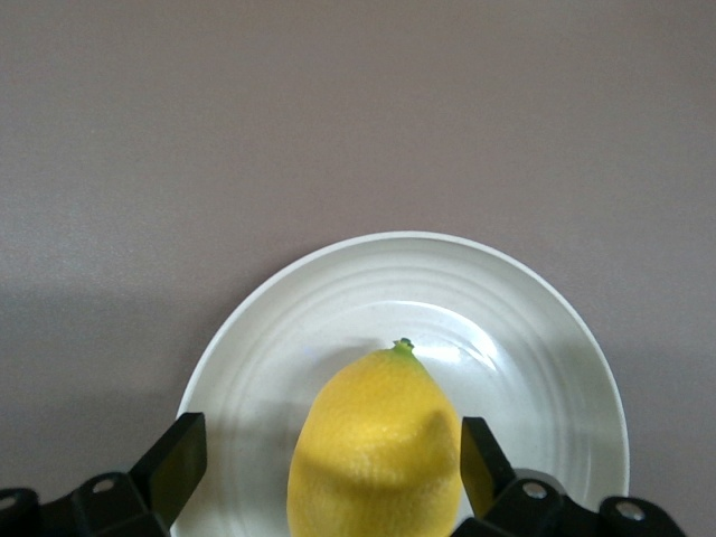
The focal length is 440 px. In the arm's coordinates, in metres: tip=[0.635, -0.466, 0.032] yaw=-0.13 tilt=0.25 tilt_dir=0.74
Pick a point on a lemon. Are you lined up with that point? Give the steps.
Lemon: pixel (374, 472)
Spot straight below the gripper: (334, 437)
Gap right in the picture ≈ 0.010 m
Gap up in the picture ≈ -0.004 m
Picture right, in the arm's axes = (cos(yaw), sin(yaw)) = (cos(-0.13), sin(-0.13)) = (0.992, -0.130)
Picture up, in the arm's axes = (-sin(yaw), cos(yaw)) = (0.130, 0.992)
Move = gap right × picture right + gap up × picture up = 0.010 × (0.992, -0.130) + (-0.004) × (0.130, 0.992) = (0.009, -0.005) m
Target = tip + move = (0.635, -0.466) + (0.009, -0.005) = (0.644, -0.471) m
Distance to move = √(0.009² + (-0.005)²) = 0.010 m
Lined up (within 0.02 m)? 0.010 < 0.02, so yes
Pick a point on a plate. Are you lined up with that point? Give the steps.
Plate: pixel (503, 344)
Spot straight below the gripper: (334, 437)
Gap right in the picture ≈ 0.084 m
Gap up in the picture ≈ 0.031 m
Picture right, in the arm's axes = (cos(yaw), sin(yaw)) = (cos(-0.13), sin(-0.13)) = (0.992, -0.130)
Picture up, in the arm's axes = (-sin(yaw), cos(yaw)) = (0.130, 0.992)
Move = gap right × picture right + gap up × picture up = 0.084 × (0.992, -0.130) + 0.031 × (0.130, 0.992) = (0.087, 0.020) m
Target = tip + move = (0.635, -0.466) + (0.087, 0.020) = (0.722, -0.446) m
Distance to move = √(0.087² + 0.020²) = 0.089 m
Lined up (within 0.02 m)? 0.089 ≥ 0.02, so no
